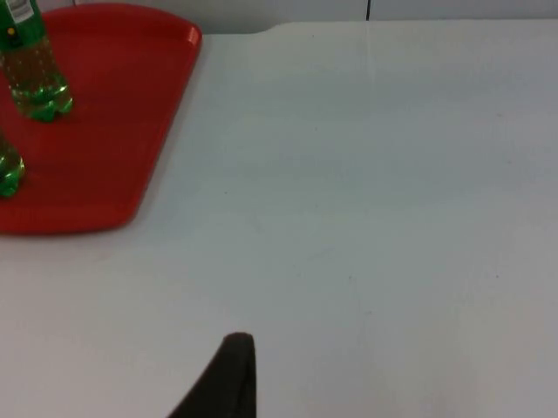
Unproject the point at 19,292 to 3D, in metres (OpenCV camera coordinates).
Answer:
(-0.220, 0.058, 0.457)

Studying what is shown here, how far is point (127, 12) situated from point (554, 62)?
0.537 meters

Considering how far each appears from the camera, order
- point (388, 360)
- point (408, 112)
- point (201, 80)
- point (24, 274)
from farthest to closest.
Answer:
point (201, 80) → point (408, 112) → point (24, 274) → point (388, 360)

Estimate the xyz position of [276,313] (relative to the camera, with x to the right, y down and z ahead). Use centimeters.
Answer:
(-0.1, 7.3, 43.5)

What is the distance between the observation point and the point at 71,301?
44.9 centimetres

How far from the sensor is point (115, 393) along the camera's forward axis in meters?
0.396

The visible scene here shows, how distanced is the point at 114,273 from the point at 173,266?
1.99 inches

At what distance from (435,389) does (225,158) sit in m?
0.304

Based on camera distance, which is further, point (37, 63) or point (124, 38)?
point (124, 38)

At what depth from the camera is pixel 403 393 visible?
390 millimetres

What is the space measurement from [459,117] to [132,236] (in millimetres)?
368

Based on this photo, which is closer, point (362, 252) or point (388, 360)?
point (388, 360)

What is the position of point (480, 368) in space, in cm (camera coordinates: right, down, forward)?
(15.1, 10.8, 40.0)

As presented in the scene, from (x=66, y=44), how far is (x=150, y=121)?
20.6cm

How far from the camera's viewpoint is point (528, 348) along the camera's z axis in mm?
409

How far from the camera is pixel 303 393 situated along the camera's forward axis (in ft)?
1.285

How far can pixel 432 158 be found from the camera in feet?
1.790

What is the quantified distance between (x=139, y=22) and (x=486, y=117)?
1.471 ft

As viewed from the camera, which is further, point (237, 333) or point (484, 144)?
point (484, 144)

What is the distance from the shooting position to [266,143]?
0.569 m

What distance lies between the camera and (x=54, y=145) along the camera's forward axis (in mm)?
571

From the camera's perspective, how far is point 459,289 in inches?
17.51

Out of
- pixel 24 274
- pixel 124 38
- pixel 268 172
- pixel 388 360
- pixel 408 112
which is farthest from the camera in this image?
pixel 124 38
